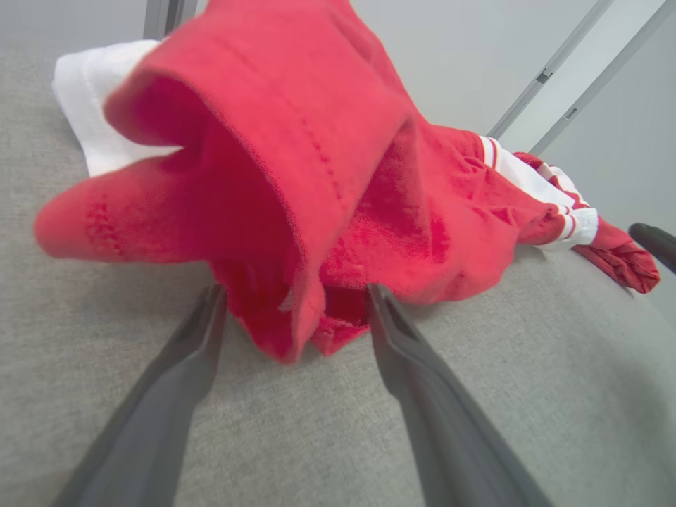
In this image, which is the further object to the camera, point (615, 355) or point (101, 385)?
point (615, 355)

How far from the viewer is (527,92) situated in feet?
3.264

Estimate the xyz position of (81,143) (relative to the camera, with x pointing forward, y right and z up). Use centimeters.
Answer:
(13.5, -10.9, 4.7)

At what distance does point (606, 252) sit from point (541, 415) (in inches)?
10.85

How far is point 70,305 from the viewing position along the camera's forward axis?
0.314 ft

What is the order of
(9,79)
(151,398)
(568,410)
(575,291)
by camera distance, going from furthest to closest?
(575,291)
(568,410)
(9,79)
(151,398)

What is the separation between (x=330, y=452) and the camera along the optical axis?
0.111 m

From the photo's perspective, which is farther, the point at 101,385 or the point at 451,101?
the point at 451,101

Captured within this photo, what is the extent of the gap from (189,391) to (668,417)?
0.339 metres

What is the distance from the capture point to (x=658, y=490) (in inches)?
8.07

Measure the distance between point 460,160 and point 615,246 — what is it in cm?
24.3

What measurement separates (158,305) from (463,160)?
8.24 inches

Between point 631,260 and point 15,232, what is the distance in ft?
1.606

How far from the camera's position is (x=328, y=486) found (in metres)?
0.104

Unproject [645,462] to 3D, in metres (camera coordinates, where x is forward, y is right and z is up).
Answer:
(0.214, 0.180, -0.123)

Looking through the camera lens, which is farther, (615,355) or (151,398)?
(615,355)

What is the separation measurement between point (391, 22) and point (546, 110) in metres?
0.594

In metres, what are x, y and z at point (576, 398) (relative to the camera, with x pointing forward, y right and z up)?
(0.208, 0.134, -0.081)

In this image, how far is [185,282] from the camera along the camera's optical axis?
120 millimetres

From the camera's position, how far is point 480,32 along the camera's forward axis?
0.765m

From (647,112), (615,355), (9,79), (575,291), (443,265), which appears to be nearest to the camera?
(443,265)

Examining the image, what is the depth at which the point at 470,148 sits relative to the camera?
10.62 inches

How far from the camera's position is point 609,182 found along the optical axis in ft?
2.975
